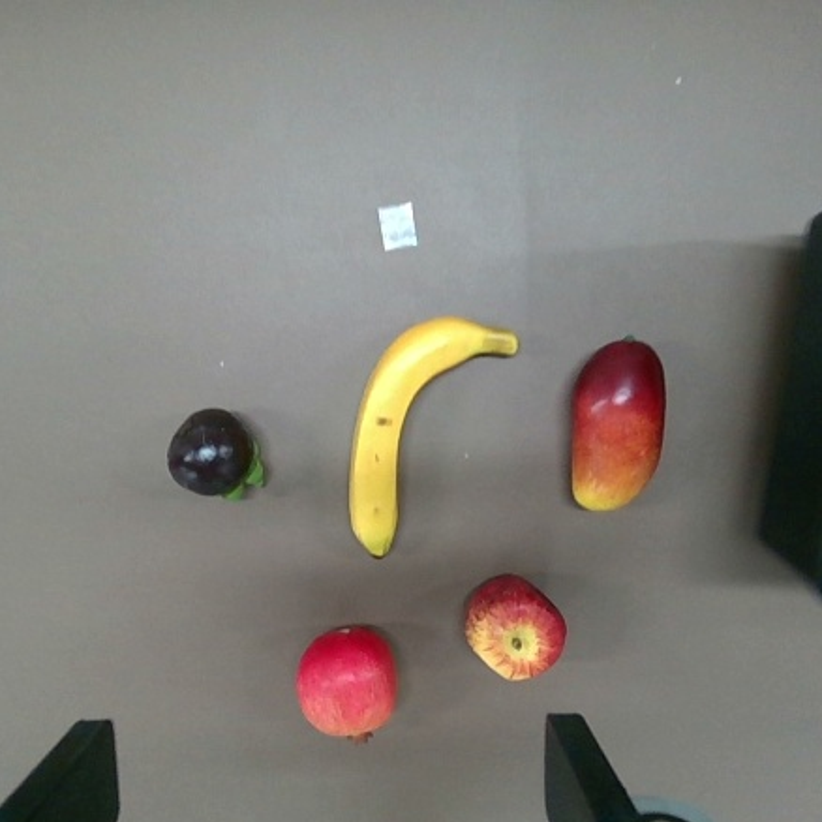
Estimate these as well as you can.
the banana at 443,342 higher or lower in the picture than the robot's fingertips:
Higher
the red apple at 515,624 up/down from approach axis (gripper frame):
83 mm down
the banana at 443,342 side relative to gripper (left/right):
Right
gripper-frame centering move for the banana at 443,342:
53 mm right, then 112 mm up
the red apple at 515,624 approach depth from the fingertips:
338 mm
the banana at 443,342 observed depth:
503 mm
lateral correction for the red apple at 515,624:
Right
